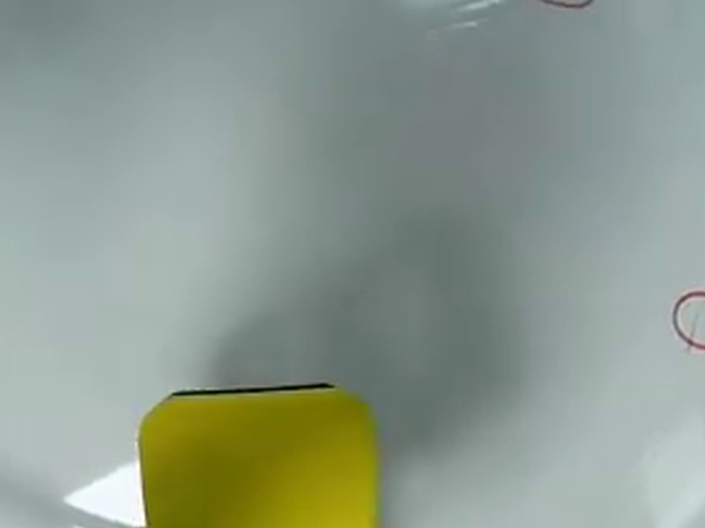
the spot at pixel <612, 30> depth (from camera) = 20.6 cm
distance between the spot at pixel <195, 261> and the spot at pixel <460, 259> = 8.8 cm
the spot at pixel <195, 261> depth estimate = 16.0 cm
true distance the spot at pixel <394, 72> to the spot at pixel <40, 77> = 13.2 cm
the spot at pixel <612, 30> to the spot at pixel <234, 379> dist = 22.6 cm
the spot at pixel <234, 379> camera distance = 15.7 cm
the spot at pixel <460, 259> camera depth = 17.5 cm
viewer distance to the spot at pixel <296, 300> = 16.4 cm
